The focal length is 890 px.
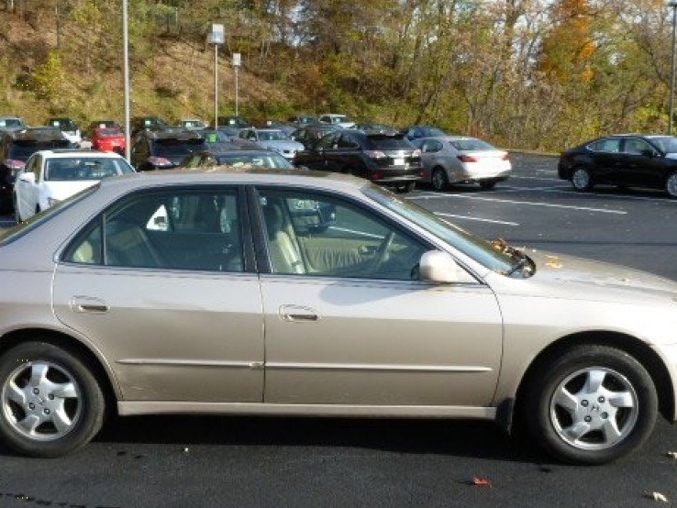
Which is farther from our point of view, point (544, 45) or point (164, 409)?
point (544, 45)

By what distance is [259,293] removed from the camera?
4.63 meters

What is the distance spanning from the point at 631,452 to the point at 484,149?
64.3 feet

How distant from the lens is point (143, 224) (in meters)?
4.89

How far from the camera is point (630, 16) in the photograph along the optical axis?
1791 inches

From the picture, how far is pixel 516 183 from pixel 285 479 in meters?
21.2

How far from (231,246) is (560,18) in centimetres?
4707

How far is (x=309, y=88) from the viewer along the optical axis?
59708 millimetres

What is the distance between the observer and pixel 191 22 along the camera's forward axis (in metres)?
59.9

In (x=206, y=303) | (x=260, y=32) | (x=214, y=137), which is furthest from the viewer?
(x=260, y=32)

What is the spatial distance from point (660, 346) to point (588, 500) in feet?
2.99

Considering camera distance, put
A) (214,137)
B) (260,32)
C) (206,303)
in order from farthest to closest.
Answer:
(260,32) → (214,137) → (206,303)

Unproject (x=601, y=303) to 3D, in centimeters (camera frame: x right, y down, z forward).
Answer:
(138, 26, 471)

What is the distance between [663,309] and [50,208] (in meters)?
3.51

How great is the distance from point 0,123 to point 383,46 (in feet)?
87.9

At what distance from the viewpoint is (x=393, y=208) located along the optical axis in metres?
4.93

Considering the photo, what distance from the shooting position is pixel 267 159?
1569 centimetres

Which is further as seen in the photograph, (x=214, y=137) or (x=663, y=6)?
(x=663, y=6)

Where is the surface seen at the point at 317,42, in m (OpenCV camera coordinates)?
(-1.45, -14.71, 61.73)

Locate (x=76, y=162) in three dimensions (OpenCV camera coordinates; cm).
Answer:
(-424, -148, 1420)

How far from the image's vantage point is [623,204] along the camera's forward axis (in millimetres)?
19365

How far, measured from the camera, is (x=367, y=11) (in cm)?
5682
